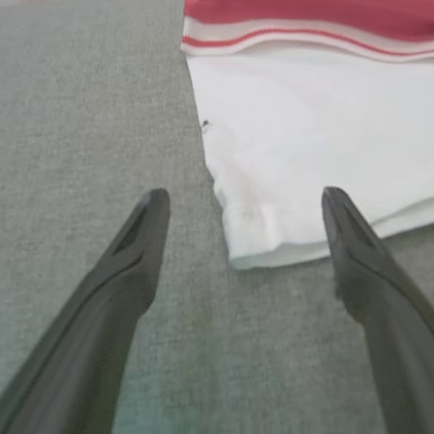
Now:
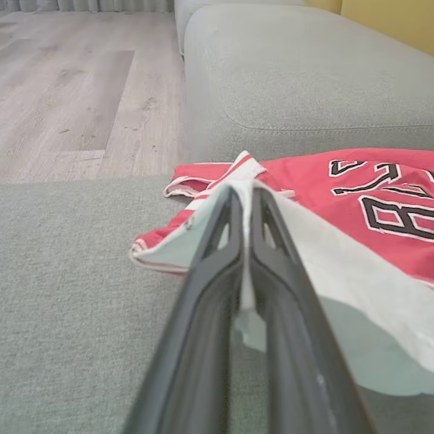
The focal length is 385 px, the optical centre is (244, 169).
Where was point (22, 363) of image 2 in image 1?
[48, 166]
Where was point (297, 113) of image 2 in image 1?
out of view
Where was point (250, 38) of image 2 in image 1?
out of view
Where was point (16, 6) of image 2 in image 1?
out of view
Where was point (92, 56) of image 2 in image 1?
out of view
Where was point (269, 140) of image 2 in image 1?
out of view
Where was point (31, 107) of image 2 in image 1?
out of view
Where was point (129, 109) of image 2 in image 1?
out of view
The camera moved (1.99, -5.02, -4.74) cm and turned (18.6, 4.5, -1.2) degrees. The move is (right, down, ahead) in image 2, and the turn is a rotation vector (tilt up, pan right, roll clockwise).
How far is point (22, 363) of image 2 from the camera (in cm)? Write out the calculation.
Same point in image 1: (48, 166)
Lens distortion: too large to triangulate
Depth by eye ≈ 17.9 cm
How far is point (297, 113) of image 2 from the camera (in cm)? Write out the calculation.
Same point in image 1: out of view, so can't triangulate
Depth by eye ≈ 55.3 cm
